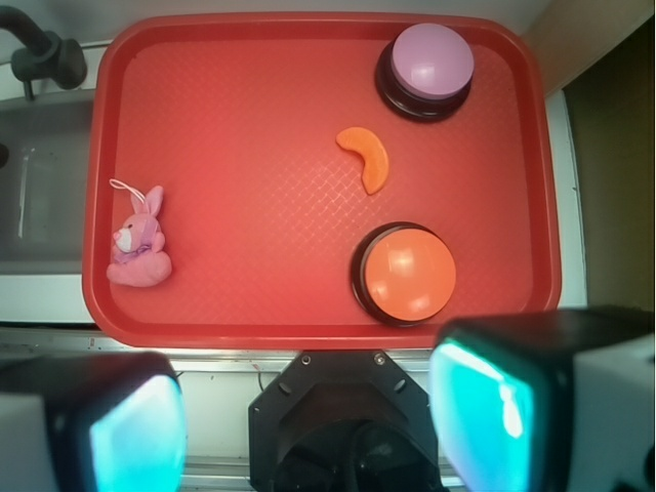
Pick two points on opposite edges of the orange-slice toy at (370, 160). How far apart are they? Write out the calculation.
Actual span ≈ 5.7 cm
Opposite edges: (350, 127), (384, 184)
Span in pixels = √((384 - 350)² + (184 - 127)²) = 66 px
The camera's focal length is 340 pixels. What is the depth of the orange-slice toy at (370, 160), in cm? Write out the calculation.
Distance from the camera = focal length · actual span / span in pixels = 340 · 5.7 / 66 = 29.4 cm
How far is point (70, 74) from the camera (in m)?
0.29
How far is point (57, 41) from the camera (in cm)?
26.8
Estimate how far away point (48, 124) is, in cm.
29.7
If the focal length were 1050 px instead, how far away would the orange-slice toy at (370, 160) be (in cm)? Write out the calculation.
Distance from the camera = focal length · actual span / span in pixels = 1050 · 5.7 / 66 = 90.7 cm
